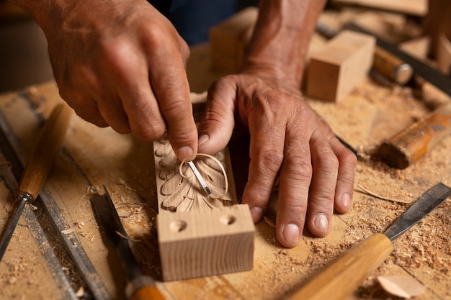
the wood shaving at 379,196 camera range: 20 inches
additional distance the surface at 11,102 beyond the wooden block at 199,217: 8 inches
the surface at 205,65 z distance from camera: 29 inches
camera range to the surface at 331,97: 26 inches
